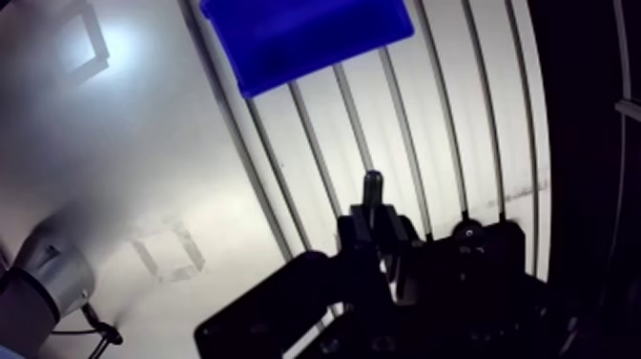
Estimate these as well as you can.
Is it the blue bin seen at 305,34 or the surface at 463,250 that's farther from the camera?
the blue bin seen at 305,34
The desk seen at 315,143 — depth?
402 mm
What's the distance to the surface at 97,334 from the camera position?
568 mm
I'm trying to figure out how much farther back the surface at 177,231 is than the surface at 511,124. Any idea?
86 mm
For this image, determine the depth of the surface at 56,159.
421 mm
